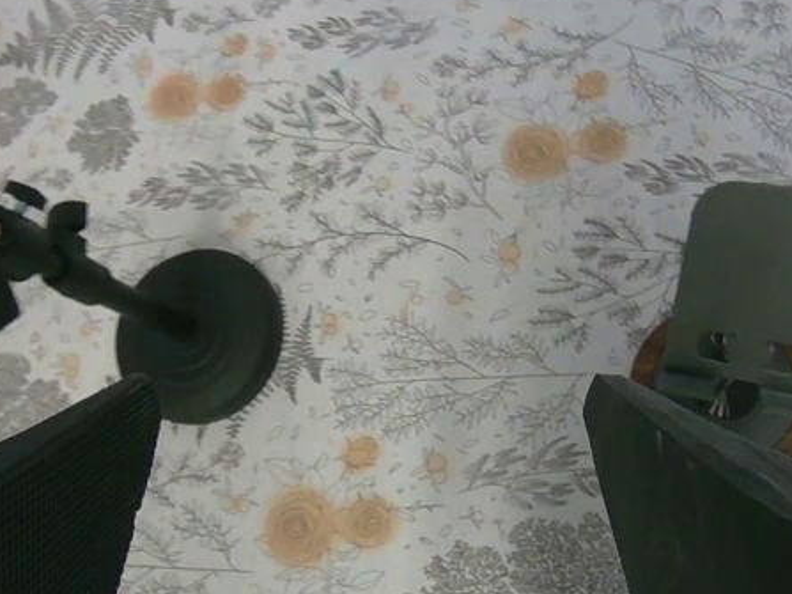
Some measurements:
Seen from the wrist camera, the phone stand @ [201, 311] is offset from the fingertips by 109 mm left.
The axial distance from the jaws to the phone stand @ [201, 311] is 216 mm.
